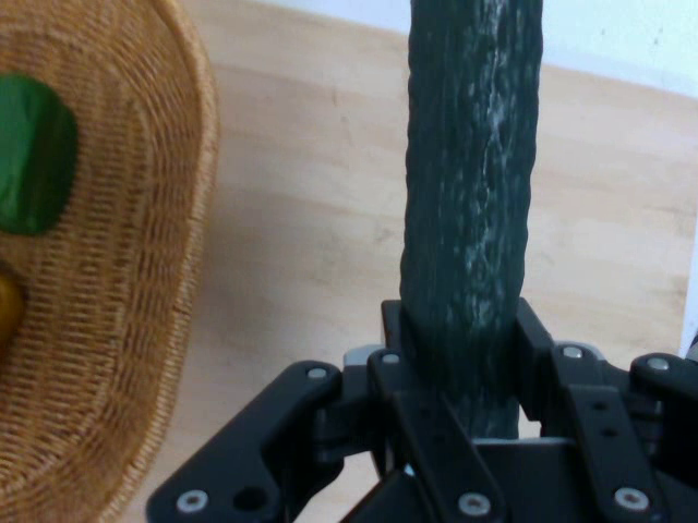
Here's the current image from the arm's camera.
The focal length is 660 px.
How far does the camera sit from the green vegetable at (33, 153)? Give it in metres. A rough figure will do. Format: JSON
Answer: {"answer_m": 0.33}
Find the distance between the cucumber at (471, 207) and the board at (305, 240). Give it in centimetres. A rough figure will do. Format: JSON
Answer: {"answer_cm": 24}
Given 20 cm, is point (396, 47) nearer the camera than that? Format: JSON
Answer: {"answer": false}
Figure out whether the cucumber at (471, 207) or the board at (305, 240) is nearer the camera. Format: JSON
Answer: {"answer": "cucumber"}
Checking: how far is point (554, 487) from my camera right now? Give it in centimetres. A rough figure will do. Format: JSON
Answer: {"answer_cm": 11}
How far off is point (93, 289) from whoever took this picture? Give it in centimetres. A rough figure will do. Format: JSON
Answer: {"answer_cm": 38}
